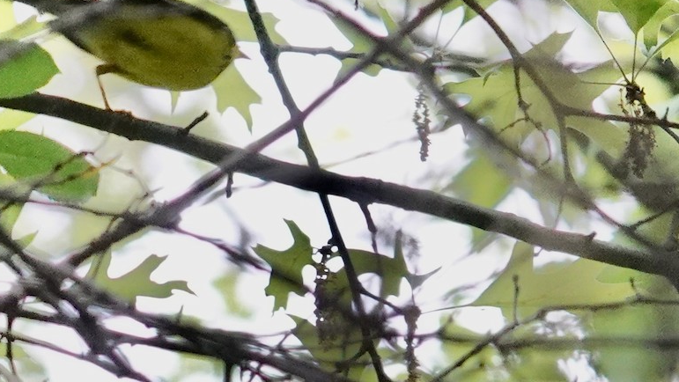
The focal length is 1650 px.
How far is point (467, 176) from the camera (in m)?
0.80
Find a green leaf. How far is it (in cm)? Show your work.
Position in the image: (552, 285)
Opposite edges: (469, 304), (635, 275)
Size in the image = √((635 - 469)² + (304 - 275)²) = 169 px
Physical size ≈ 7.8 cm
Distance from the camera = focal length · physical size / size in the image = 1650 · 7.8 / 169 = 76.2 cm
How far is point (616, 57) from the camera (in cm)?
78.8
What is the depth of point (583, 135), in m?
0.84
